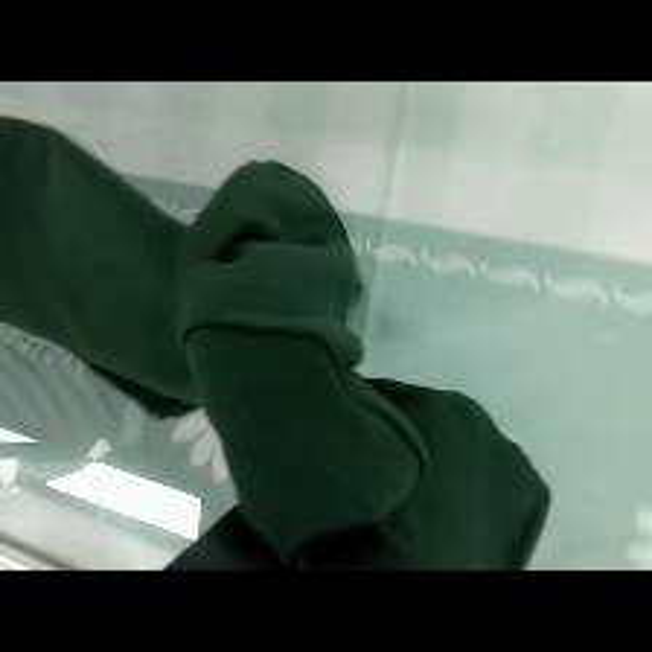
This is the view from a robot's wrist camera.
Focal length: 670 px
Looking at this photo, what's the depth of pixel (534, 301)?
15.0 inches
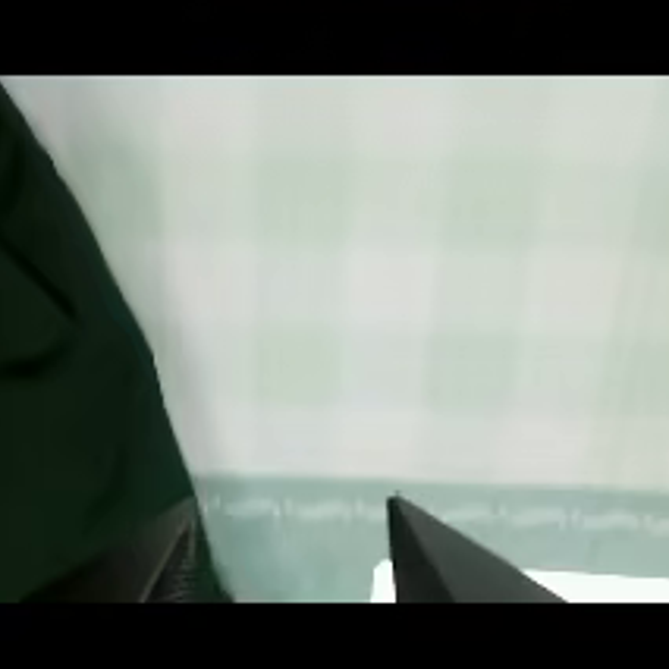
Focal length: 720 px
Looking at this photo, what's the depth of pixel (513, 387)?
13.9 inches
